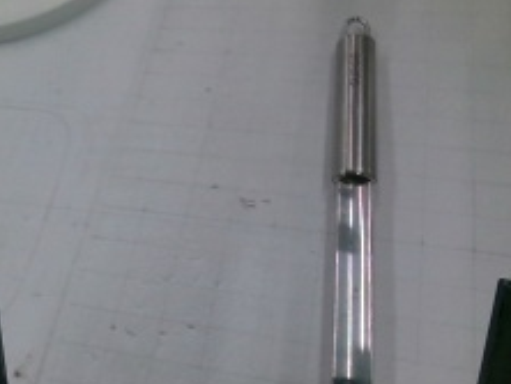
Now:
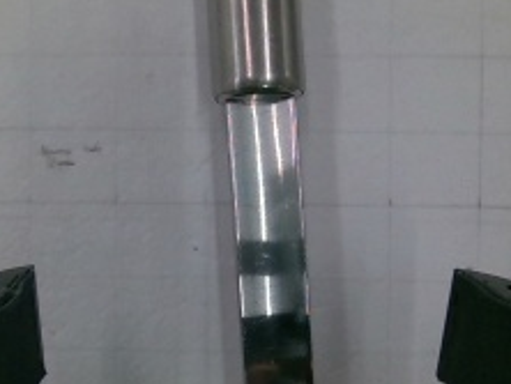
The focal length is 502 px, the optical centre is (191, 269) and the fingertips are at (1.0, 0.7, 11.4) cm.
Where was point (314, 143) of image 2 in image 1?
[381, 212]
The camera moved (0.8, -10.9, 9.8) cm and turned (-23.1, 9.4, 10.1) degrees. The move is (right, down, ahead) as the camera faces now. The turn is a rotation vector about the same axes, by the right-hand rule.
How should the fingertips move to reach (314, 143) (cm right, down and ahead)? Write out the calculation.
Match in image 1: (381, 212)
Lens distortion: small
Corrected for the turn = (381, 212) rotated by (23.1, -9.4, -10.1) degrees = (279, -37)
Parallax in y = -37 - 143 = -180 px
Pixels from centre = -37 - 269 = -306 px
Depth = (focal length · move down - pixels from centre · move ahead) / parallax = (502 · (-10.9) - (-306) · 9.8) / (-180) = (-5471.8 - (-2998.8)) / (-180) = -2473 / (-180) = 13.7 cm
Right of the camera = (x - centre x) · depth / focal length = (314 - 191) · 13.7 / 502 = 3.4 cm
Down from the camera = (y - centre y) · depth / focal length = (143 - 269) · 13.7 / 502 = -3.4 cm
Offset = (right, down, depth) - fingertips = (3.4, -3.4, 13.7) - (1.0, 0.7, 11.4) = (2.4, -4.1, 2.3) cm
Between the fingers? no
